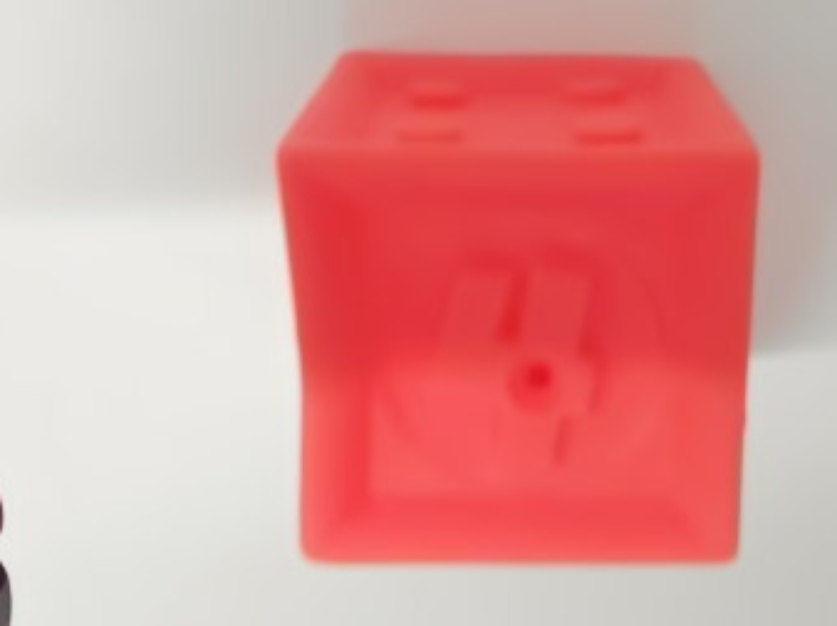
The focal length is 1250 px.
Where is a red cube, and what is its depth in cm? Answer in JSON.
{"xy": [521, 233], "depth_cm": 14.0}
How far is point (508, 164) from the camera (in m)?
0.14
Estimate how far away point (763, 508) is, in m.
0.21
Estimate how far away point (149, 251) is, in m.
0.20
